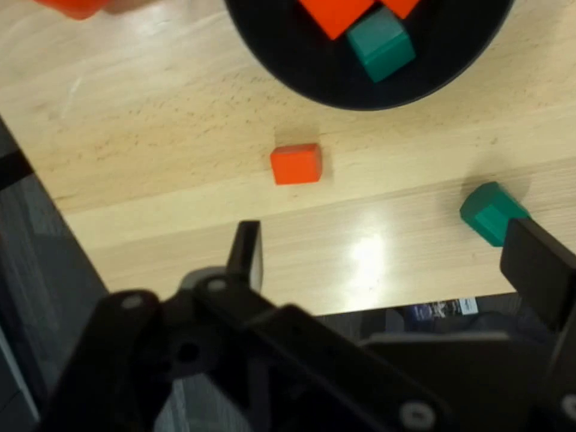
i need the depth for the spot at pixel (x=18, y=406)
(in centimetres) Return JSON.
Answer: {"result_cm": 182.1}
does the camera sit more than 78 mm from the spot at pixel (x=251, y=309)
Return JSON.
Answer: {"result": true}
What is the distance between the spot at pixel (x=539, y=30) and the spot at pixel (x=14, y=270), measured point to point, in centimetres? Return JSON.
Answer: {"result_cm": 193.6}
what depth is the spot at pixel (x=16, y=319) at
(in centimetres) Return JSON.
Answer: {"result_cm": 190.1}
